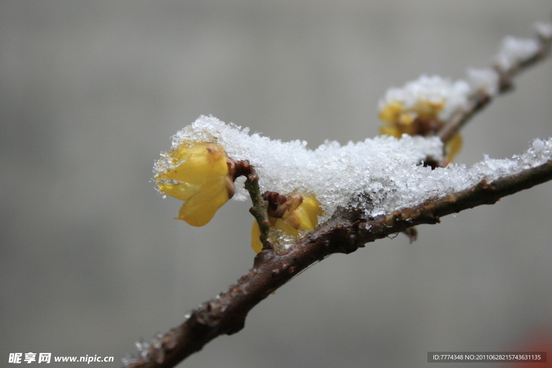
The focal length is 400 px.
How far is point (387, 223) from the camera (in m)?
0.084
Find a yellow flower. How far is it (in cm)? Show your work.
Position in the image: (197, 179)
Endpoints: (188, 141), (206, 223)
Apparent size = √((206 − 188)² + (223 − 141)²) = 84 px
Real size ≈ 1.8 cm
Distance from the camera = focal length × real size / apparent size = 400 × 1.8 / 84 = 8.6 cm
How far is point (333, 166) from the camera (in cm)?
9.5
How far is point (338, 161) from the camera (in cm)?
9.6
